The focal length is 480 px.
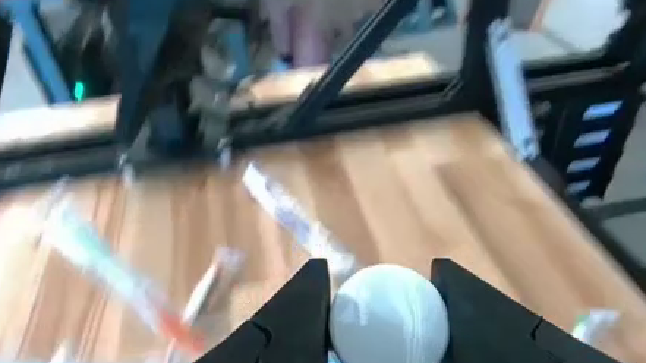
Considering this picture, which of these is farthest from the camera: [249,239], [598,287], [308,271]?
[249,239]

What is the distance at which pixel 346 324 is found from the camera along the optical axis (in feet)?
0.269

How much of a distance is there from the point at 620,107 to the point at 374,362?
64.9 centimetres

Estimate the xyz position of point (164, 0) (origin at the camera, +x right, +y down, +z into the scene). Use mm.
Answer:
(-76, -87, 235)

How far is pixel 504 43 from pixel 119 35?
409 millimetres

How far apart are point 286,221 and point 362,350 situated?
0.386 m

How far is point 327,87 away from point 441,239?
217 millimetres

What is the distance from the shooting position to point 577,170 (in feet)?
2.115

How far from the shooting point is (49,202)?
51.5 cm

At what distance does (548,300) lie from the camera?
1.199 ft

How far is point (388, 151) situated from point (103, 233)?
1.034 feet

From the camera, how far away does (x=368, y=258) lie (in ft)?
1.373

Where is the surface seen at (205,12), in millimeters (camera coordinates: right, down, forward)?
(-60, -86, 249)

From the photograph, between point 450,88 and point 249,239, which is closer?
point 249,239

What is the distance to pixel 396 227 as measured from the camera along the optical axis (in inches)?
17.62

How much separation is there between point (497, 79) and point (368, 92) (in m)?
0.164

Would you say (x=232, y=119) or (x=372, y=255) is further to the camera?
(x=232, y=119)

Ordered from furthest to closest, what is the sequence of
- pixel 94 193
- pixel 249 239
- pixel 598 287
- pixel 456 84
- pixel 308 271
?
pixel 456 84 → pixel 94 193 → pixel 249 239 → pixel 598 287 → pixel 308 271

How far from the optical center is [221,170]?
54.1 cm

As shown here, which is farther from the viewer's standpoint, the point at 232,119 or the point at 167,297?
the point at 232,119

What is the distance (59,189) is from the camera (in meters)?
0.534

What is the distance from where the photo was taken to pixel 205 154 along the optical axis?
54.7 cm

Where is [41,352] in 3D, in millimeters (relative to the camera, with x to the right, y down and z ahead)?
(-218, 132, 363)
